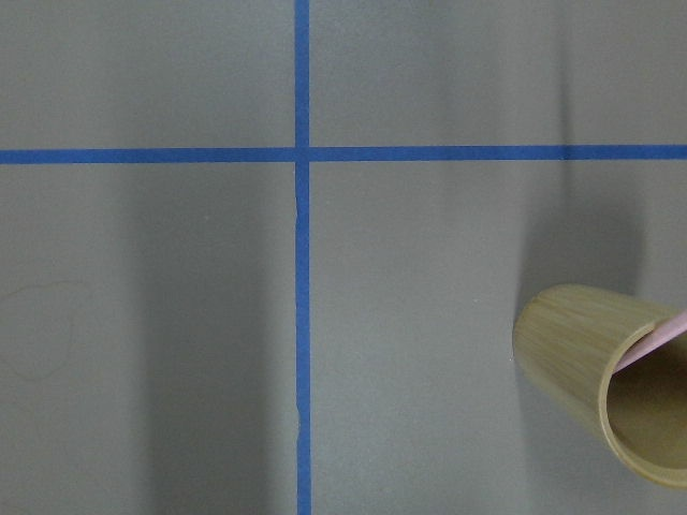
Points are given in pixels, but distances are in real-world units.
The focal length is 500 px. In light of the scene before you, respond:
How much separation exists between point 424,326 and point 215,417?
165mm

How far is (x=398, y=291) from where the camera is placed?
0.352 metres

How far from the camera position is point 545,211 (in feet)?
1.136

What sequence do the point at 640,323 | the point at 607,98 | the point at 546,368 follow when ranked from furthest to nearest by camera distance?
the point at 607,98 > the point at 546,368 > the point at 640,323

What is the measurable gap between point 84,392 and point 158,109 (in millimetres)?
210

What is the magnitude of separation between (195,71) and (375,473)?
313 mm

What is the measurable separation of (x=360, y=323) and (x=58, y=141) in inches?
9.81

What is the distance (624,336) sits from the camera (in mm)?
226

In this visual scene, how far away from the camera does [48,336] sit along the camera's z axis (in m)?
0.358

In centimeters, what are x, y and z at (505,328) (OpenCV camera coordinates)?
(11.3, 5.2, 35.2)

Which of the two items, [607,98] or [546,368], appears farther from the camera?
[607,98]

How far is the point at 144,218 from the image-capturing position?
0.352 meters

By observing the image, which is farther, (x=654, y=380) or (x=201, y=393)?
(x=201, y=393)

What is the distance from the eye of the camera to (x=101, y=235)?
1.158ft

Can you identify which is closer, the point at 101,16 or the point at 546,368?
the point at 546,368

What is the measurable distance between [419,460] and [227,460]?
0.457ft

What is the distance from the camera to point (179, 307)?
35.5 centimetres

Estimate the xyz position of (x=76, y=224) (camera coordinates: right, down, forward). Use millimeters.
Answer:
(-191, -22, 353)

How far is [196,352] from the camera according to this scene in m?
0.357

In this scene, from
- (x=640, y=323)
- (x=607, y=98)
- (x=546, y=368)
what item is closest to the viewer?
(x=640, y=323)

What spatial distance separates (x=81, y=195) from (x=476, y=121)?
0.927 feet

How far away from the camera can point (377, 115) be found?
34.5 cm

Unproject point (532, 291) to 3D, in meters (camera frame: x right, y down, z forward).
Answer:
(0.132, 0.025, 0.350)
